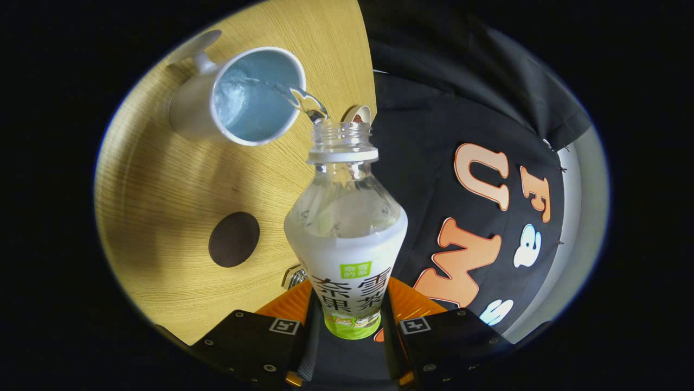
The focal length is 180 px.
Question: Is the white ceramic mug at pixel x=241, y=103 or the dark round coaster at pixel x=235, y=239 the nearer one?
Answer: the white ceramic mug

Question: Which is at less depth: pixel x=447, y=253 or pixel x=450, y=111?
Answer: pixel x=447, y=253

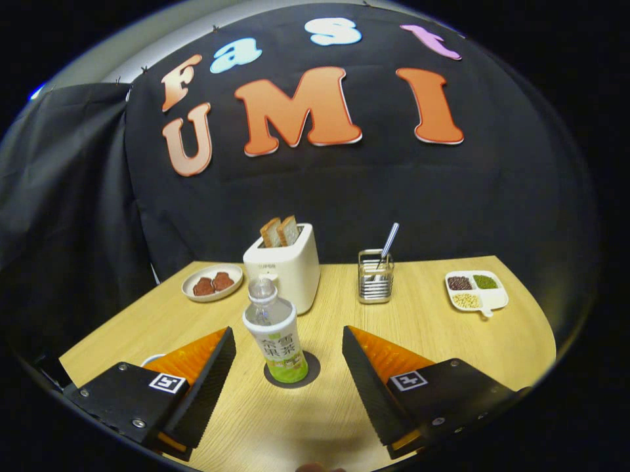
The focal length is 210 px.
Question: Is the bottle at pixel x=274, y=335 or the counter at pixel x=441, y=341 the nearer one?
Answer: the bottle

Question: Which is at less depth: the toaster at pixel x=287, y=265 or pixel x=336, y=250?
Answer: the toaster at pixel x=287, y=265

